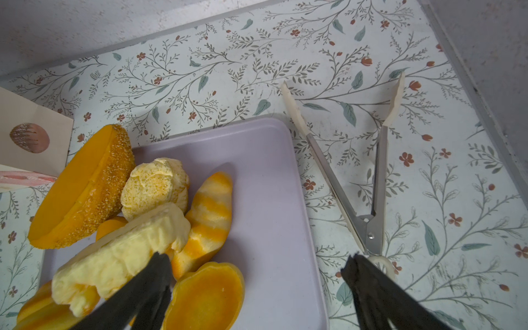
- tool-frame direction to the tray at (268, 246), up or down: down
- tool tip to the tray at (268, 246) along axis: 0.101 m
